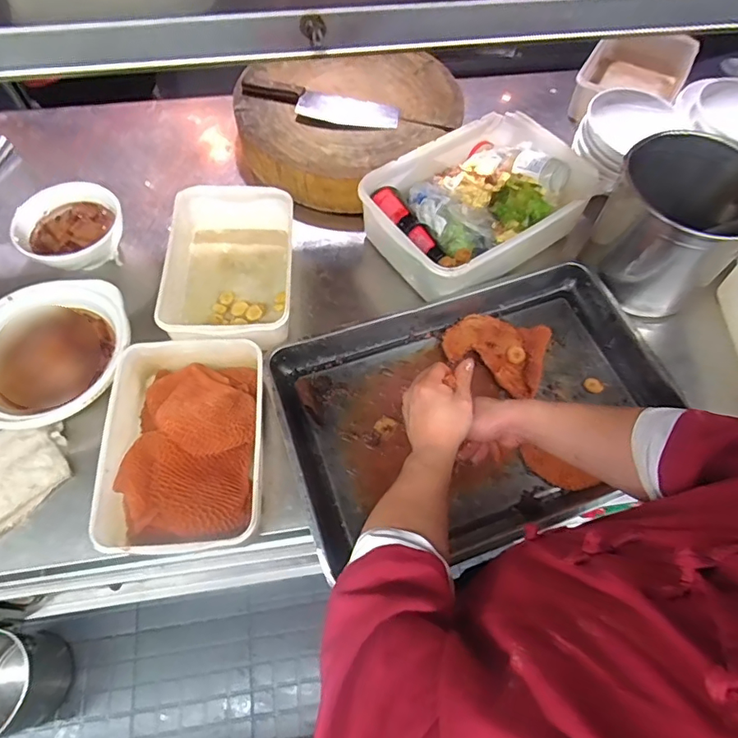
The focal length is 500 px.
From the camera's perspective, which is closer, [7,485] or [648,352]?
[7,485]

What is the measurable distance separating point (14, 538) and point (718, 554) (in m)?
0.810

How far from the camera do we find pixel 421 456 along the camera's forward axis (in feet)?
1.824

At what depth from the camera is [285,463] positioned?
0.764 metres

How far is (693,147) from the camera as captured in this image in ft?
2.749

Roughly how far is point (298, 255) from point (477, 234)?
33.2 centimetres

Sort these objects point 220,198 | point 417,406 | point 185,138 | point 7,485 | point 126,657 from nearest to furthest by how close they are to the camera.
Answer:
point 417,406 < point 7,485 < point 220,198 < point 185,138 < point 126,657

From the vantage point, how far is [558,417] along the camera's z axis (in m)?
0.583

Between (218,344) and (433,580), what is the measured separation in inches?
20.57

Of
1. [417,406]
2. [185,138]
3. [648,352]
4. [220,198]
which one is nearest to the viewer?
[417,406]

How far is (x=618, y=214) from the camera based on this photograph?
2.835ft

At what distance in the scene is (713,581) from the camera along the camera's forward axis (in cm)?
25.9

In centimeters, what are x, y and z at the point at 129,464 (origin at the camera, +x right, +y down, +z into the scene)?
(-31.9, 12.7, 67.2)

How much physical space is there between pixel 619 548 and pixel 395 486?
225mm

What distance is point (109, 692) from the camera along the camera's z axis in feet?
4.304

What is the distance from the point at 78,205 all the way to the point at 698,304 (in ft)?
3.693

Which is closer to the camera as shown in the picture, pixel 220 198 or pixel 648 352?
pixel 648 352

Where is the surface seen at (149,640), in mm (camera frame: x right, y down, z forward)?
(-589, 728, 1353)

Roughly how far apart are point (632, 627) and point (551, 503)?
0.509 metres

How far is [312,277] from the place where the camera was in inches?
36.97

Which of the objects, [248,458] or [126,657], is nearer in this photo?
[248,458]

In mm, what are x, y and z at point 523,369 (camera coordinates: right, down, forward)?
(252, 1, 826)

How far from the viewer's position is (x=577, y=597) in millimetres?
298
